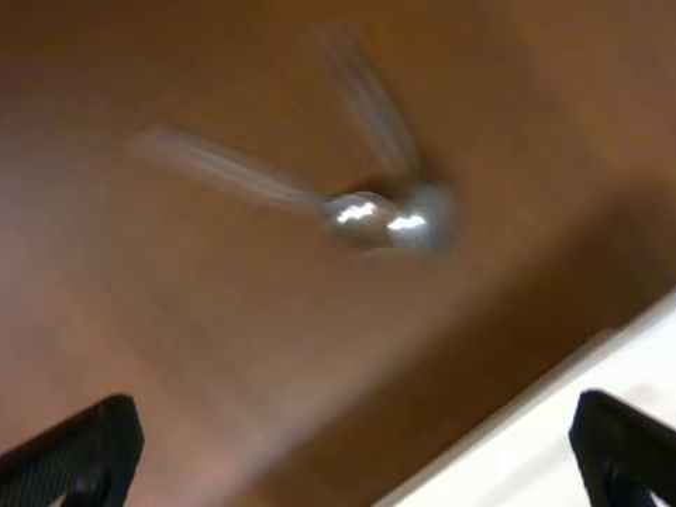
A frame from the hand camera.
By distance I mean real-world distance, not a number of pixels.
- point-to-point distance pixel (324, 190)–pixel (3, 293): 184 millimetres.
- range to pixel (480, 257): 251 millimetres.
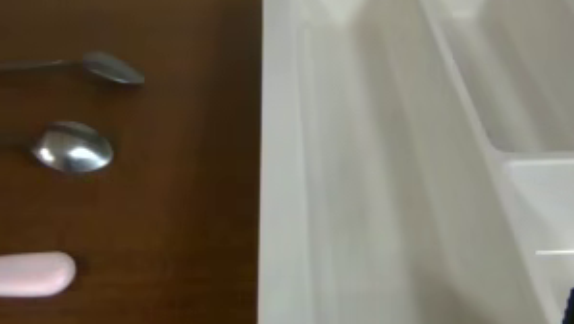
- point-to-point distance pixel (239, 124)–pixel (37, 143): 109 millimetres.
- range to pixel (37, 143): 330 millimetres.
